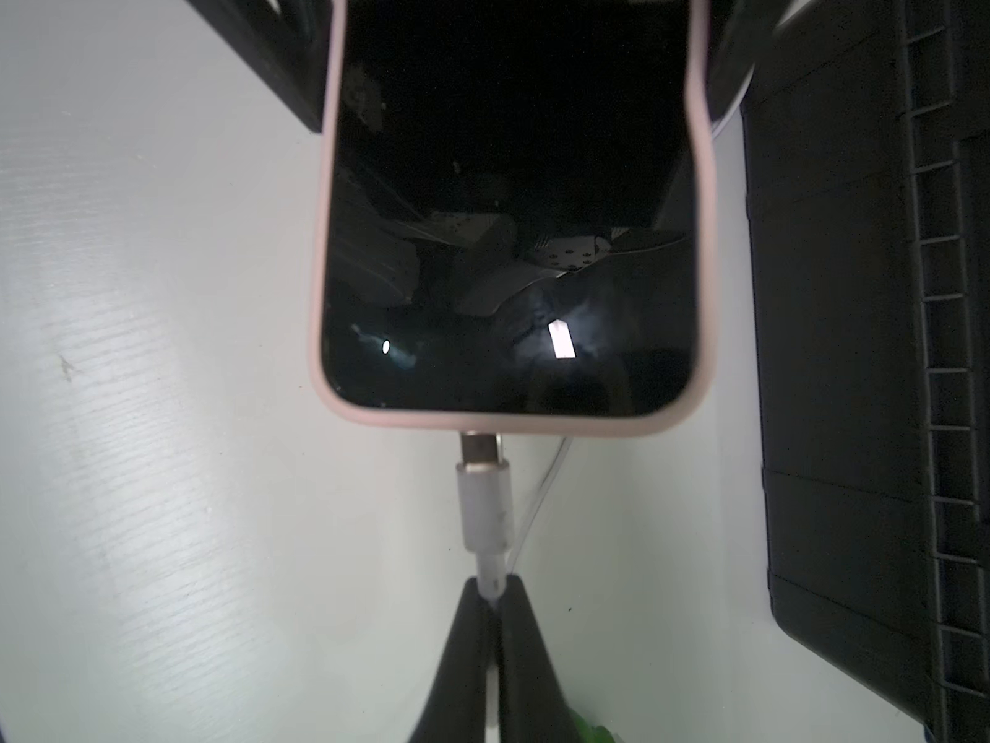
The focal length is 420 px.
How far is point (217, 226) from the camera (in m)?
0.18
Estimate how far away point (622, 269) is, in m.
0.07
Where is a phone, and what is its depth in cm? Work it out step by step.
Pixel: (516, 305)
Edge pixels: (318, 217), (714, 217)
Apparent size = 714 − 318 = 396 px
Actual size ≈ 7.0 cm
Depth = focal length × actual size ÷ apparent size = 420 × 7.0 ÷ 396 = 7.4 cm
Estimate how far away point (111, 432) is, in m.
0.17
